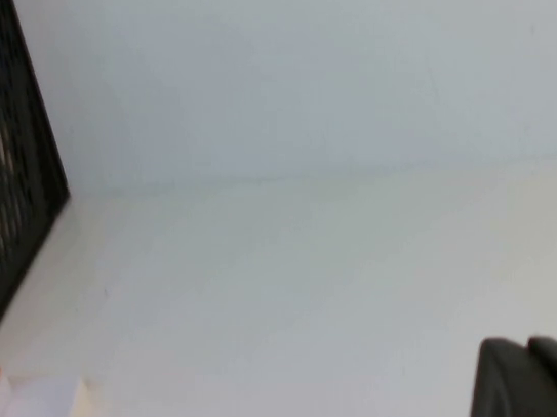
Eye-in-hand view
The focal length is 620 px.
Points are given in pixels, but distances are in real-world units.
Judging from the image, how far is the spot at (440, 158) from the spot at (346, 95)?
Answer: It's about 11.1 centimetres.
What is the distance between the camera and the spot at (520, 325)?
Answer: About 41.4 centimetres.
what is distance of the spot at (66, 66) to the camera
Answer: 54.2 centimetres or so.
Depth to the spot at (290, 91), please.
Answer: Close to 55.2 centimetres.
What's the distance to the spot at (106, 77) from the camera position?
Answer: I'd estimate 54.7 centimetres.
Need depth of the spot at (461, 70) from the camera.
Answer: I'd estimate 54.2 centimetres.
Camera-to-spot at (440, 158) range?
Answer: About 58.7 centimetres from the camera.
